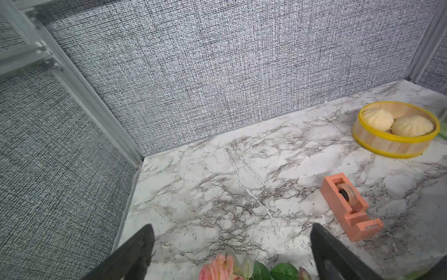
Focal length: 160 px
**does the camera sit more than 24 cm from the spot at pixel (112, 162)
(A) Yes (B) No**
A

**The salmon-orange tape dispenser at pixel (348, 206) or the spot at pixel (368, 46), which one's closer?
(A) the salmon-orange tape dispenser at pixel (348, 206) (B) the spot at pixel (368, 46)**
A

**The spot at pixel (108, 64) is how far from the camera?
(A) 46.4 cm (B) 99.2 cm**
A

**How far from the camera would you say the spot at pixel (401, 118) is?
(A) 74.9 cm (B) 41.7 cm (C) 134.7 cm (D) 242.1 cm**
B

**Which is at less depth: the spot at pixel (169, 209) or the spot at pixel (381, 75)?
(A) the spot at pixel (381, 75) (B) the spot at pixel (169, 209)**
B

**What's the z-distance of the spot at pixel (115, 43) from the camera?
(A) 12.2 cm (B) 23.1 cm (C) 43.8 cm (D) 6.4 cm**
C

